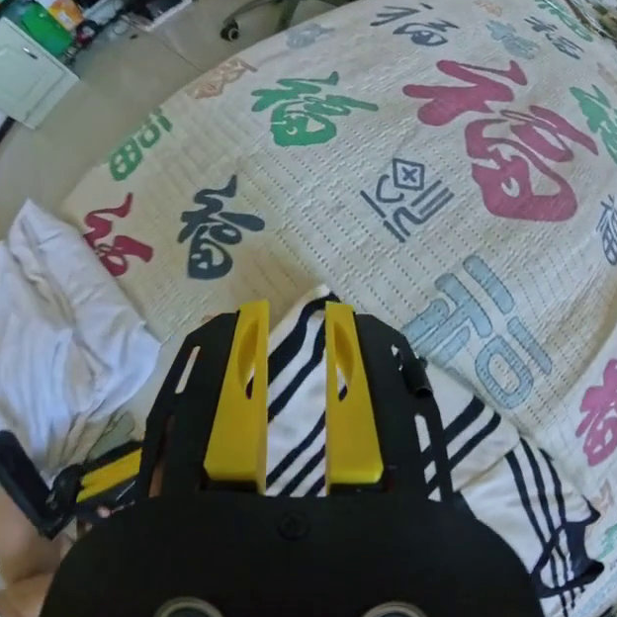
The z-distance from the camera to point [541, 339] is 184 millimetres.
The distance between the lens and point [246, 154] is 224 millimetres.
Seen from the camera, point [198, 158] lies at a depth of 231 millimetres.
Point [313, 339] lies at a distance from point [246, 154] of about 173 millimetres.
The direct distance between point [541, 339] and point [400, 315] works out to 129 millimetres.
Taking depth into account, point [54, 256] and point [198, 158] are 186 millimetres apart.
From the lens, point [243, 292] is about 212 millimetres away.
